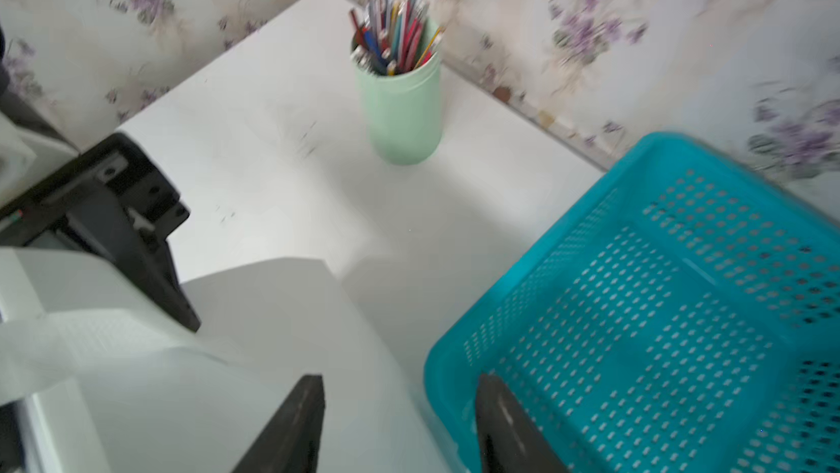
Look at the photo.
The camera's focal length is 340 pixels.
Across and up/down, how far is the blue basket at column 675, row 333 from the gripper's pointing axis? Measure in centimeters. Right: 30cm, down: 19cm
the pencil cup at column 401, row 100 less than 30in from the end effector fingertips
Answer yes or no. Yes
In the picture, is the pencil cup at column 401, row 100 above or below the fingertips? Above
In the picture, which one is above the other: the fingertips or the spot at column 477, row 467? The fingertips
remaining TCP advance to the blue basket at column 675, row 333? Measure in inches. 8in
